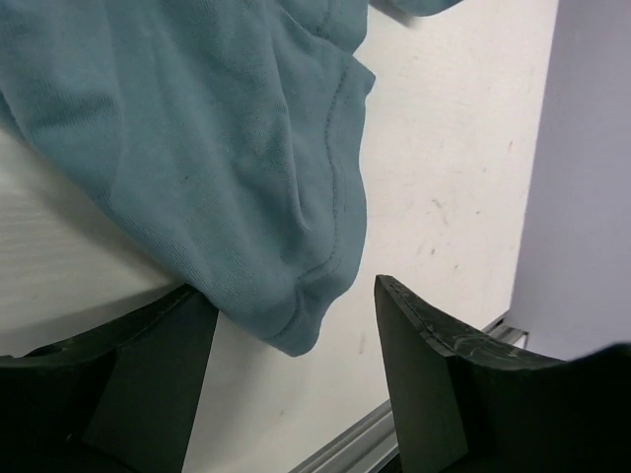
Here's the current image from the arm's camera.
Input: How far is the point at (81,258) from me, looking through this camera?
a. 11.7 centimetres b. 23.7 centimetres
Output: a
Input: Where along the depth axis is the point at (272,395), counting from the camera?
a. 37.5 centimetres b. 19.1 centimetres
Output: b
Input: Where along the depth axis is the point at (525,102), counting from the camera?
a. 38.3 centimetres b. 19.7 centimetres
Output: a
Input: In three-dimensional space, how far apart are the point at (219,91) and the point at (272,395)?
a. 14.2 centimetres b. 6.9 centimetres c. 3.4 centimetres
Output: a
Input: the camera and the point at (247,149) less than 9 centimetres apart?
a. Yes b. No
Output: b
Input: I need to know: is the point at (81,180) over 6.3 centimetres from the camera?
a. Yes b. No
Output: a
